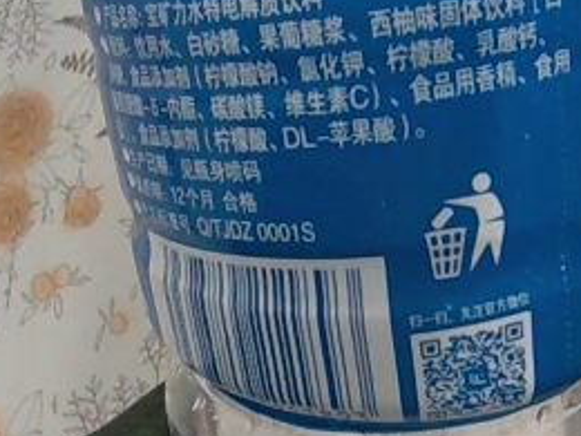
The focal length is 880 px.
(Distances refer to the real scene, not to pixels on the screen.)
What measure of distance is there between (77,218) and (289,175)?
0.339 m

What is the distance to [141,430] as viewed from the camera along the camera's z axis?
111 mm

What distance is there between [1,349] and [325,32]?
35.7 centimetres

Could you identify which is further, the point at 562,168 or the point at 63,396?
the point at 63,396

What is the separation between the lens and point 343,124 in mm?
72

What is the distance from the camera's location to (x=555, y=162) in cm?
7.5

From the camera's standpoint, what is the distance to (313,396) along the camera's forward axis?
8.2cm

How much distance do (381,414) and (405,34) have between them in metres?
0.035

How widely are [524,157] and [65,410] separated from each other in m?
0.334

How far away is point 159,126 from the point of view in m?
0.081

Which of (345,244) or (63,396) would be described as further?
(63,396)

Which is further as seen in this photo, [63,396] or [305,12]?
[63,396]

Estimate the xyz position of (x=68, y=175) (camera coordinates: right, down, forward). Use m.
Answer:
(-0.099, -0.018, 0.410)

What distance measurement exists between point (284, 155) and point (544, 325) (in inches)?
1.13

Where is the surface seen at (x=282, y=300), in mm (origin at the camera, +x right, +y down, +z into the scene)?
(-1, 7, 79)

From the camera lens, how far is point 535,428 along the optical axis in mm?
87

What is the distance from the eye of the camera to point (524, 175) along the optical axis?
74 millimetres

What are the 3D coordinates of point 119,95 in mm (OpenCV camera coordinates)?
(-16, -11, 86)

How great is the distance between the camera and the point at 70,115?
1.375 ft

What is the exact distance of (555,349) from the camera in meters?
0.080
